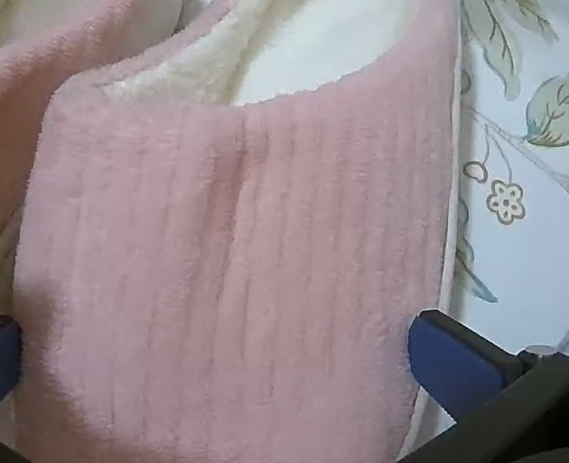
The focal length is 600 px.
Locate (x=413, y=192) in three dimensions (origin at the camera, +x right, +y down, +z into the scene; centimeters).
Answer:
(3.5, -1.0, 16.0)

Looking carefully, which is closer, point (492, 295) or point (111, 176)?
point (111, 176)

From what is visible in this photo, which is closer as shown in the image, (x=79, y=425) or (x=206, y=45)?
(x=79, y=425)

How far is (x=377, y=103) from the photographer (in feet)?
0.525

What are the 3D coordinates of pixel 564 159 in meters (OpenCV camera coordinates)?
(0.101, -0.024, 0.199)

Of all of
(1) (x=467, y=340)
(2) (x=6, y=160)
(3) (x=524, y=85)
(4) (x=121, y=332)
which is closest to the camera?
(1) (x=467, y=340)

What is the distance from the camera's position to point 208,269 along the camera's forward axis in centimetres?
14.4

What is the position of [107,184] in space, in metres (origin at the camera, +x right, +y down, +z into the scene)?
(-0.044, -0.011, 0.145)

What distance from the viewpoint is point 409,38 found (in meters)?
0.176

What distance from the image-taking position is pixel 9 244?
18.2cm

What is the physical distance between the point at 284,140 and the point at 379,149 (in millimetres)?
27

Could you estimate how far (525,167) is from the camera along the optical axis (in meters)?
0.199

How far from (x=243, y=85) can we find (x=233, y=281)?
0.067 m

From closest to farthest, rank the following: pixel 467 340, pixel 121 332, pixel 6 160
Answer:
pixel 467 340
pixel 121 332
pixel 6 160

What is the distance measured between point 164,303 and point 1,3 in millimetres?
156

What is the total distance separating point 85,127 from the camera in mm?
147

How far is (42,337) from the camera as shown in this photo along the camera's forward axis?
0.449 ft

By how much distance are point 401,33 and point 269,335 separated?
0.103 m

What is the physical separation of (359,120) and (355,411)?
0.074 metres

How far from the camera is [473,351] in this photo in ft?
0.354

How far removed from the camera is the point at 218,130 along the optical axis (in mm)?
147

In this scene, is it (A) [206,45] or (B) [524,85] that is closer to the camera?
(A) [206,45]
